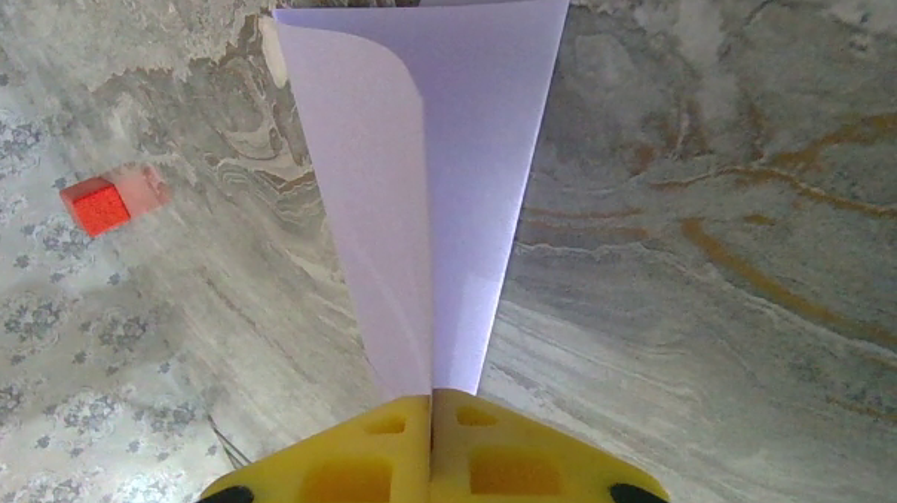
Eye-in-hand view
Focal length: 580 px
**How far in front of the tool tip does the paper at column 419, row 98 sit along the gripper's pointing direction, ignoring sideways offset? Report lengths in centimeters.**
Estimated 2.9 centimeters.

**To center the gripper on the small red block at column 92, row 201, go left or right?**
Left, as far as I can tell.

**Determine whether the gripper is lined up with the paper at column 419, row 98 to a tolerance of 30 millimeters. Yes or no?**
no

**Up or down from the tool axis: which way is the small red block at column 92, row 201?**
It's down in the gripper's frame.

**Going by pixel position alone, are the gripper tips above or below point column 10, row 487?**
The gripper tips appear above point column 10, row 487 in the image.

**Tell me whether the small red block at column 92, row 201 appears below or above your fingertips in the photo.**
In the photo, the small red block at column 92, row 201 is above the fingertips.

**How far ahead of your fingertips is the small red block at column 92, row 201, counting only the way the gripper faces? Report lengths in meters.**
That'd be 0.306 meters.

